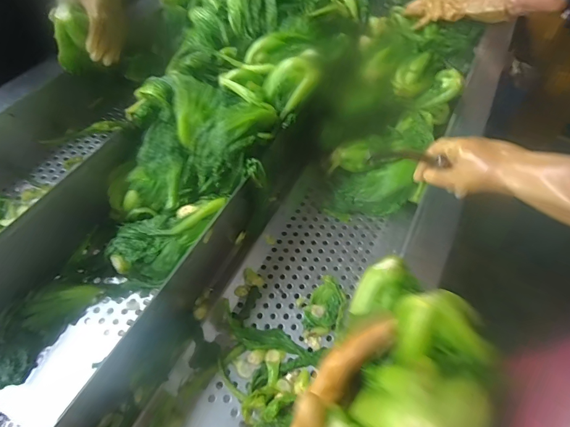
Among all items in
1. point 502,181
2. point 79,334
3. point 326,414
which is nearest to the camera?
point 326,414

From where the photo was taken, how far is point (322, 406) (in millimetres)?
231

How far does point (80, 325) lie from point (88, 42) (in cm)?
53.9

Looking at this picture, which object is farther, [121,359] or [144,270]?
[144,270]

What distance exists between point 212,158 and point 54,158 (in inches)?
16.90

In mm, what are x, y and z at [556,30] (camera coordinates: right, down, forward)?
(794, -536, 1052)

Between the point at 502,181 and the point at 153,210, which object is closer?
the point at 502,181

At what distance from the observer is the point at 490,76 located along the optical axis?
98.6 cm

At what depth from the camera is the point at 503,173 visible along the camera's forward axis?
438 millimetres

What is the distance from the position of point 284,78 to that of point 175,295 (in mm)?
430

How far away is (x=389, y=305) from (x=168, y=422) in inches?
15.28

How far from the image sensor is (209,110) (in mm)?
687

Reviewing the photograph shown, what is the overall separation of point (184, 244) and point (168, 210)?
64 mm

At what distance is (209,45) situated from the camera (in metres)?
0.75

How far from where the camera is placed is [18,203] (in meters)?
0.71

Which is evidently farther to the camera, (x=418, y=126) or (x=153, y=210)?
(x=418, y=126)

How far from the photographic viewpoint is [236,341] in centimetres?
55.4

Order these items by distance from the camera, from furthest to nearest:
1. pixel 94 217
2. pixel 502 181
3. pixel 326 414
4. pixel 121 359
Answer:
pixel 94 217
pixel 121 359
pixel 502 181
pixel 326 414

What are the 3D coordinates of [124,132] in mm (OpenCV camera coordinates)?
(-287, -144, 644)

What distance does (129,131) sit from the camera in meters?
0.65

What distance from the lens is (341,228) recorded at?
702 millimetres

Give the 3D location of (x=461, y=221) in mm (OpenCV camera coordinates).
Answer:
(333, 16, 680)

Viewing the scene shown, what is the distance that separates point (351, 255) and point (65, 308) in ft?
1.62
